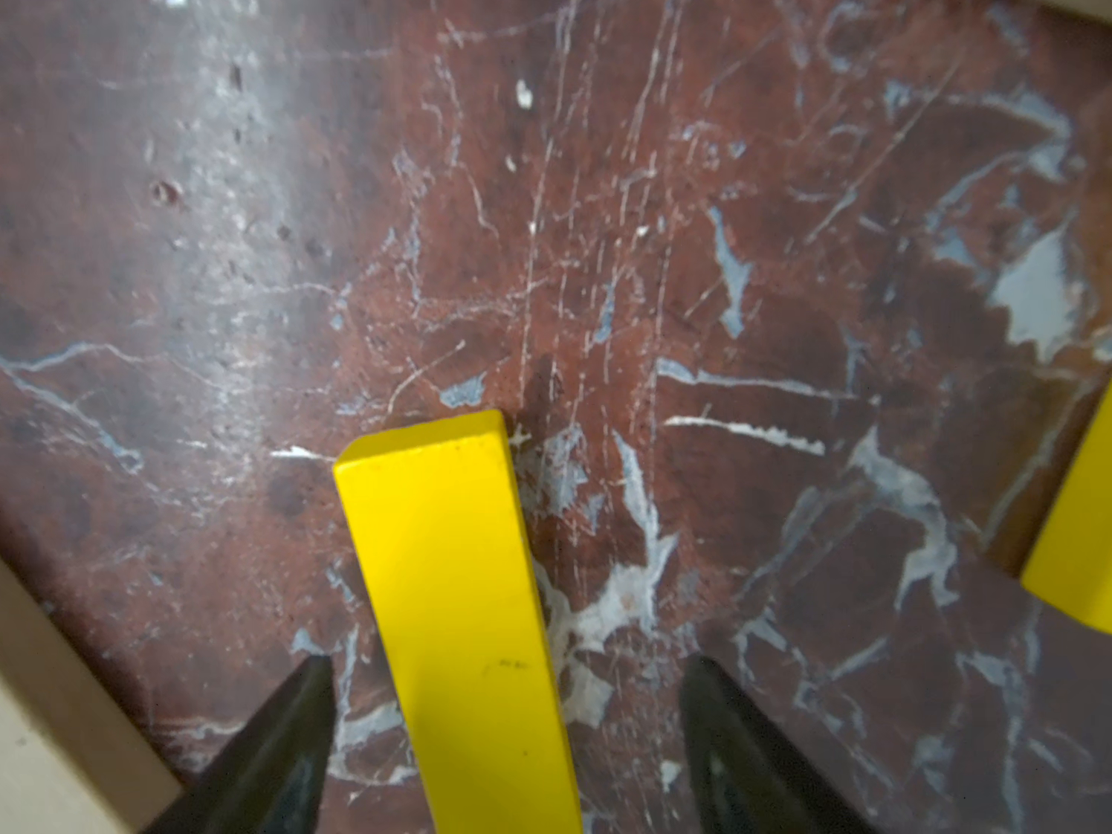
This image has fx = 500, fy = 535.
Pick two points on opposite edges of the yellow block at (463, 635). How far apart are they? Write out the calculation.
Physical size ≈ 3.0 cm
Edges: (386, 651), (543, 620)
Apparent size = √((543 − 386)² + (651 − 620)²) = 160 px
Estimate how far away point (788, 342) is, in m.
0.09
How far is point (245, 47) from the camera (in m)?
0.08
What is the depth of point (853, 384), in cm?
9.6
